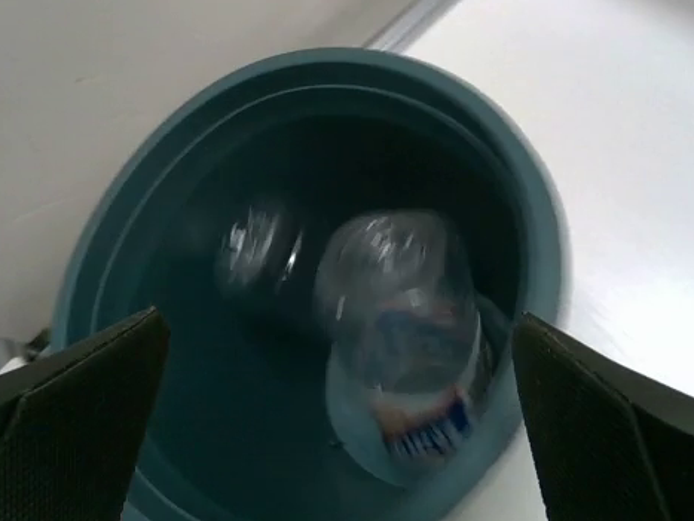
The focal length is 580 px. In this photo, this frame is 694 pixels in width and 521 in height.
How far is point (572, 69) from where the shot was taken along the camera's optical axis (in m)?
0.497

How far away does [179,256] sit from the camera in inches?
12.48

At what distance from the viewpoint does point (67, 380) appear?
103 millimetres

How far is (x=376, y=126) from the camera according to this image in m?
0.289

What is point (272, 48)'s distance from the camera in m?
0.578

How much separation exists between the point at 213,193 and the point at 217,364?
0.098 m

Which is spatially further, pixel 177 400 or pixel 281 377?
pixel 281 377

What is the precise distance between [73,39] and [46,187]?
145 millimetres

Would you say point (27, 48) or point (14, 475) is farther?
point (27, 48)

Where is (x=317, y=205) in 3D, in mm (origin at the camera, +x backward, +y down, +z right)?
(-352, -33, -18)

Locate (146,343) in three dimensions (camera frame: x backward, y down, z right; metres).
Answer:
(-0.140, 0.020, -0.048)

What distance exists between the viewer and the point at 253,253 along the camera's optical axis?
0.344 meters

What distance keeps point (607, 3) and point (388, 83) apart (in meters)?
0.357

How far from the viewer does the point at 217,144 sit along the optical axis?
0.301 metres

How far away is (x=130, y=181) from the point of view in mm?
291

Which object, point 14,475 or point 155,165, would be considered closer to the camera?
point 14,475

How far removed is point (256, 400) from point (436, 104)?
7.88 inches

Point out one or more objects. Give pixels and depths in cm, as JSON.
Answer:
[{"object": "plain bottle", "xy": [256, 253], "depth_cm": 34.4}, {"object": "bin", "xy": [317, 61], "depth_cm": 27.0}, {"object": "labelled bottle", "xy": [399, 327], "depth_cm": 28.2}]
